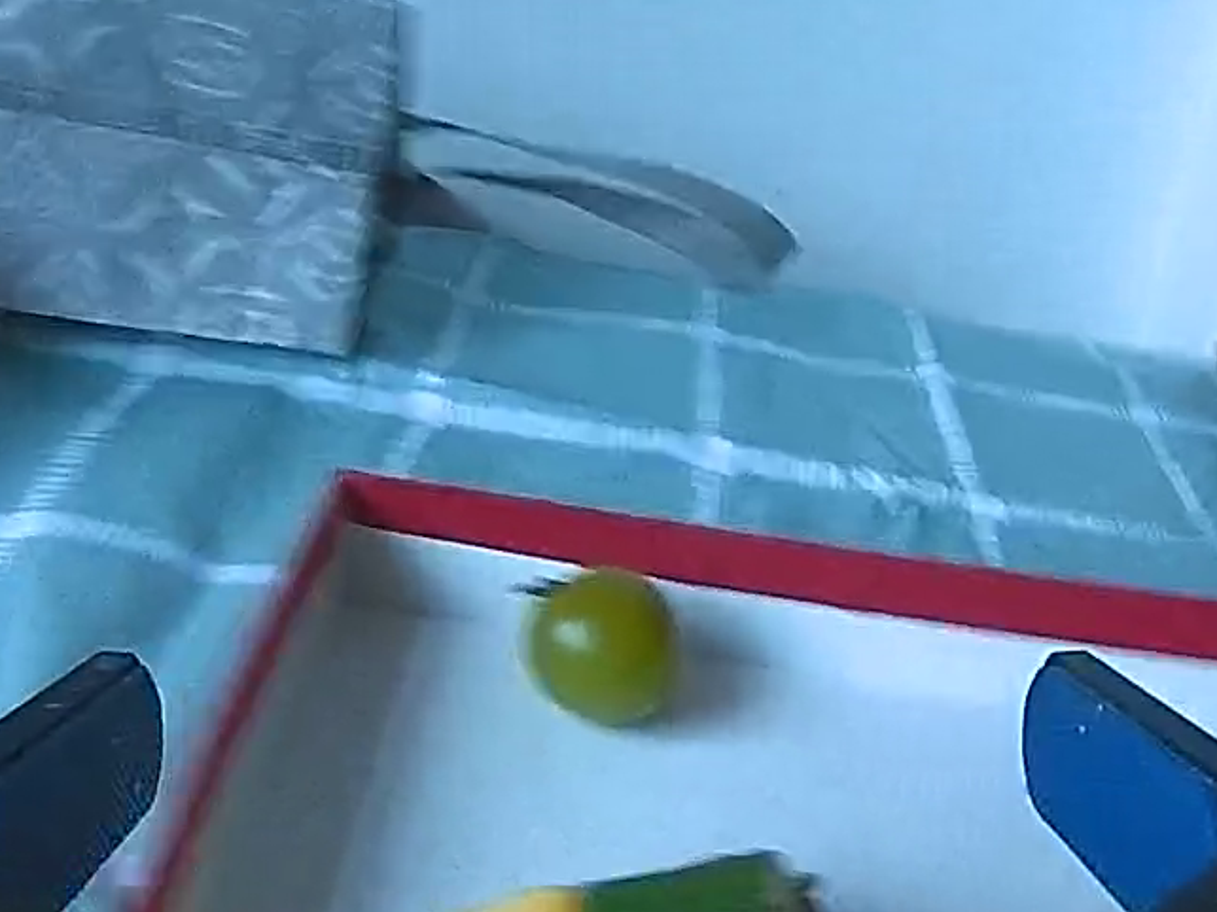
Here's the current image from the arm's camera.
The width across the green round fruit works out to 3.2cm.
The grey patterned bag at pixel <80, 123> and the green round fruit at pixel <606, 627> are 25.3cm apart.
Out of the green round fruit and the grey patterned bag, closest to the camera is the green round fruit.
